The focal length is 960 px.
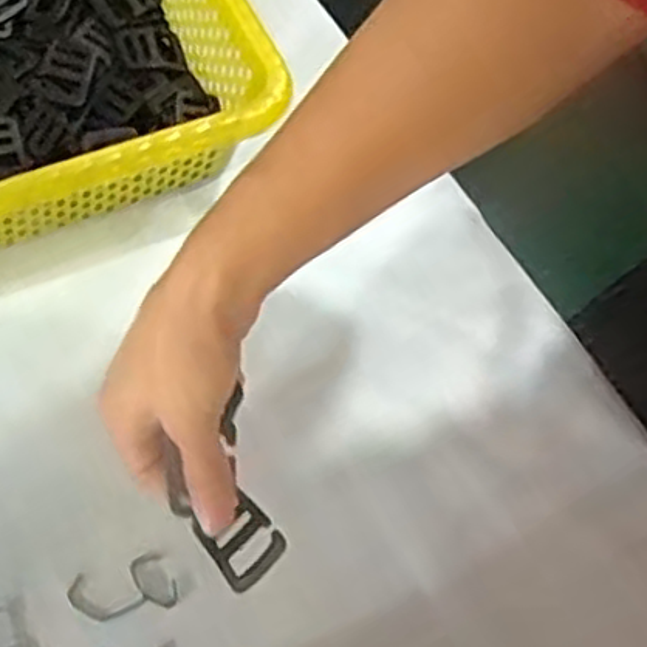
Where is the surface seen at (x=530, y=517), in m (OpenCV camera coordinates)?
(0.104, 0.099, 0.521)

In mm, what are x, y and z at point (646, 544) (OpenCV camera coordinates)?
(158, 108, 514)

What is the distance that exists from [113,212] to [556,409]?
27.0 cm

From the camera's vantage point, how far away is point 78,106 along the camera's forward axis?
1.808ft

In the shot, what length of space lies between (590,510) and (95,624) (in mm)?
257

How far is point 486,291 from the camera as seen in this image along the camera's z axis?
0.577 m

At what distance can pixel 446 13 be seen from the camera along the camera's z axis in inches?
13.48

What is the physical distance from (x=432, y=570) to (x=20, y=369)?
0.236 metres

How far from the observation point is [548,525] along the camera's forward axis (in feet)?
1.705

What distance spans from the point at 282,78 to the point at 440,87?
175 mm

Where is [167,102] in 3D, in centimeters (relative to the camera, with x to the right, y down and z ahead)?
(-9.3, -13.2, 55.8)

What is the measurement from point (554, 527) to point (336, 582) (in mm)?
118

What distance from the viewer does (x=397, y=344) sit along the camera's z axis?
0.556m

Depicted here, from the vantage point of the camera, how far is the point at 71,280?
53.0 centimetres

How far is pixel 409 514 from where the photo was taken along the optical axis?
51.2 cm

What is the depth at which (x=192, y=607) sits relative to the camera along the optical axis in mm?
469

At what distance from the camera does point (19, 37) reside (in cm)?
56.1

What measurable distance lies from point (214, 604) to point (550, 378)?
0.225 meters
